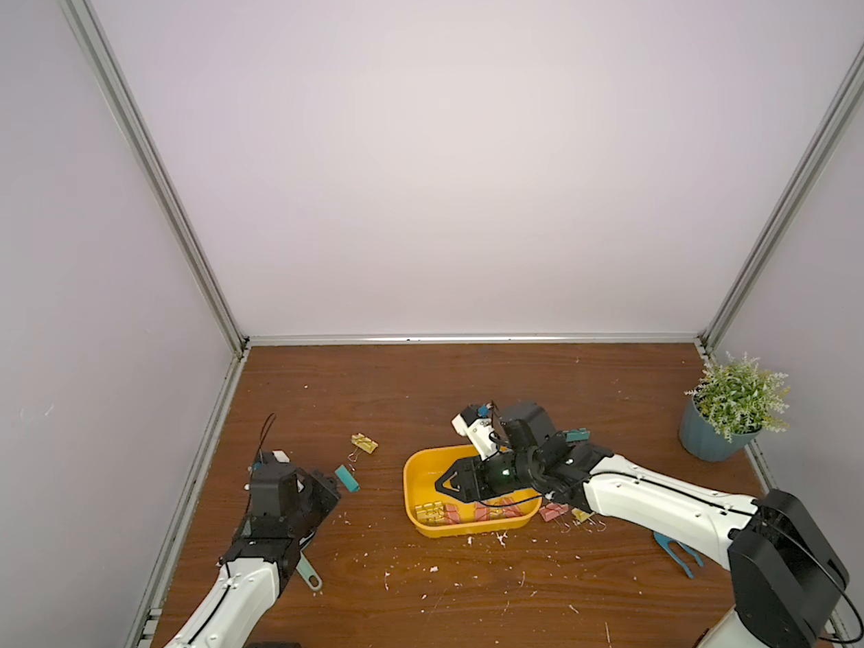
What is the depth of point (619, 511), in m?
0.58
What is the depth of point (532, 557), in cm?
88.8
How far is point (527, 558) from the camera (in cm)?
88.8
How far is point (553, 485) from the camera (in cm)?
63.3
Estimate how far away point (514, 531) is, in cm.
91.4
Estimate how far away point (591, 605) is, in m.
0.84
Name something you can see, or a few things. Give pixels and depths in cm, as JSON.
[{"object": "yellow binder clip", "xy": [361, 443], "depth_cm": 102.6}, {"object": "potted green plant", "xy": [735, 398], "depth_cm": 90.2}]
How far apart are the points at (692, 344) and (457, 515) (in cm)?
74.8
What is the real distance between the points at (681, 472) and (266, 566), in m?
0.80
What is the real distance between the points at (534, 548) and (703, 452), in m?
0.40
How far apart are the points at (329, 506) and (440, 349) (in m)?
0.54
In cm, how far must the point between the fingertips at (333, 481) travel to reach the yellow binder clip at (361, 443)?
14.5
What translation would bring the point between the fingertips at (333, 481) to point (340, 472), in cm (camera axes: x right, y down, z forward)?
0.7, -1.2, 2.3
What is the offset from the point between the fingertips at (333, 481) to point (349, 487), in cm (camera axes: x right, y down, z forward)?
2.6, 1.4, 1.2
